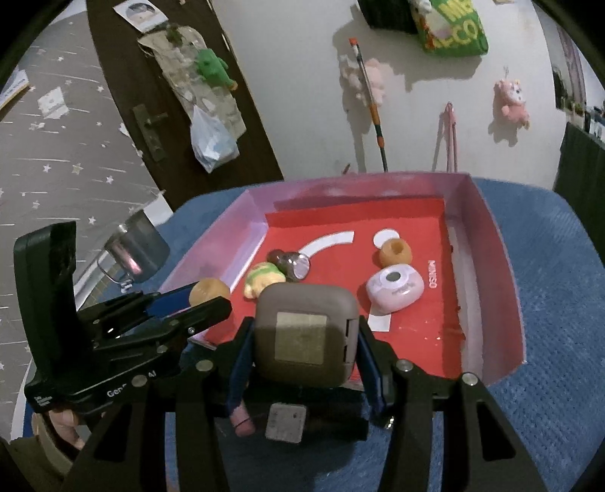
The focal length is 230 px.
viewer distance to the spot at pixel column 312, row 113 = 43 inches.
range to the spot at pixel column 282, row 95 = 42 inches.
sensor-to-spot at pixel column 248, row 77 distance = 40 inches.
